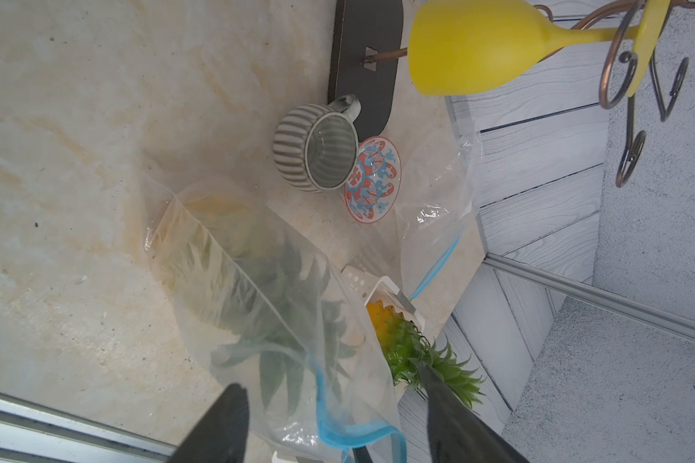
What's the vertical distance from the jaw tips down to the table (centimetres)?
Roughly 30.6 cm.

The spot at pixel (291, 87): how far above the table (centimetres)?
Roughly 0.0 cm.

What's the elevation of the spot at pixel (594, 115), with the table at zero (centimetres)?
Roughly 22.3 cm.

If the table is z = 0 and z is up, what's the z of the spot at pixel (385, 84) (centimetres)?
Roughly 1.5 cm.

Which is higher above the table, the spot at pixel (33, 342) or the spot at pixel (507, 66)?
The spot at pixel (507, 66).

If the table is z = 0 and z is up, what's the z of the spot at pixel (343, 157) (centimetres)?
Roughly 6.3 cm.

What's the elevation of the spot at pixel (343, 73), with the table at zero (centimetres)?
Roughly 1.6 cm.

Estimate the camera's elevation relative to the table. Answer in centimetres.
Roughly 36.3 cm.

